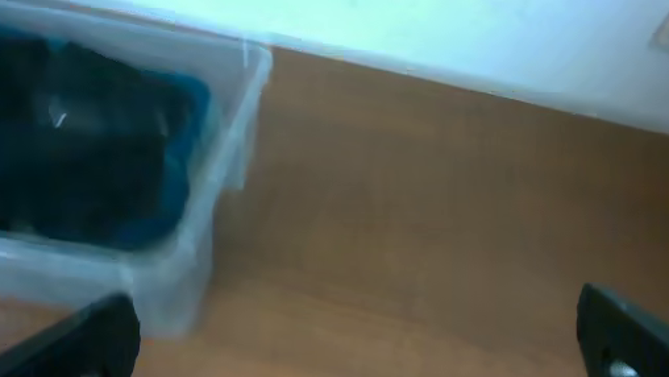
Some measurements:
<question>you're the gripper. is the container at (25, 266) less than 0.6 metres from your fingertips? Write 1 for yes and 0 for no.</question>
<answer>1</answer>
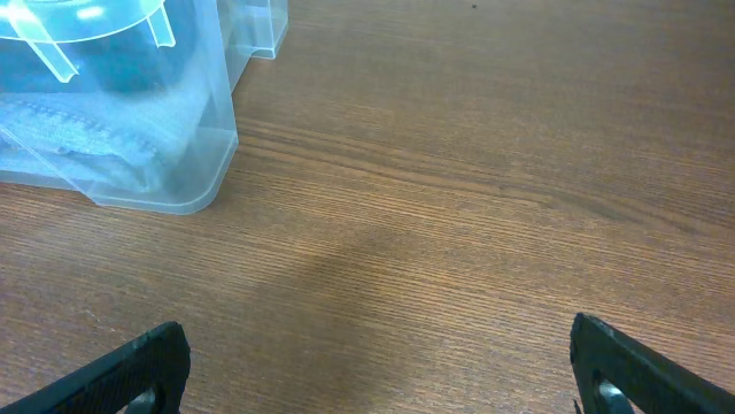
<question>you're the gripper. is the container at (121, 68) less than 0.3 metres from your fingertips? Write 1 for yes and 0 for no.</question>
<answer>1</answer>
